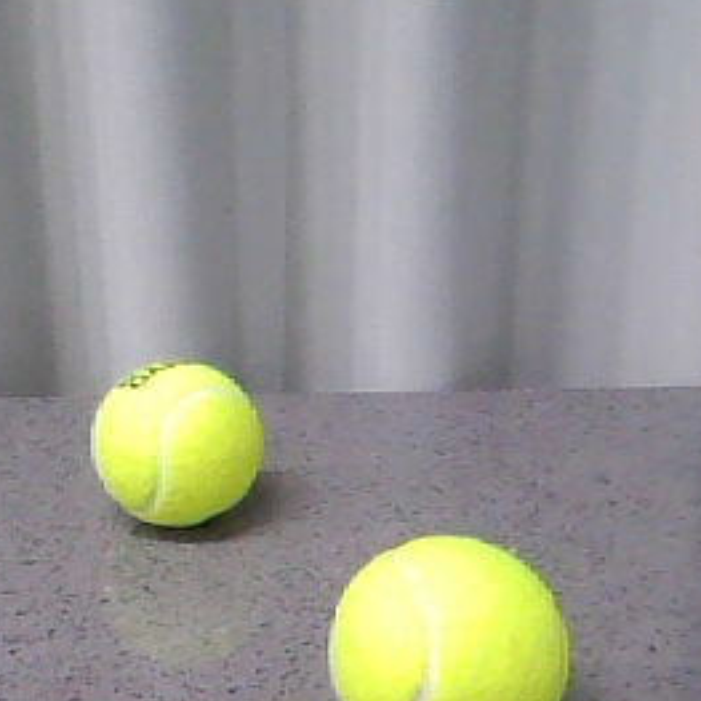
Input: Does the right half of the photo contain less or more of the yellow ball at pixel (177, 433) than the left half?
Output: Less.
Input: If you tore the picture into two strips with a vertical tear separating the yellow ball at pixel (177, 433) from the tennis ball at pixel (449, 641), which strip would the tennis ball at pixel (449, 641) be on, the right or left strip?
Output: Right.
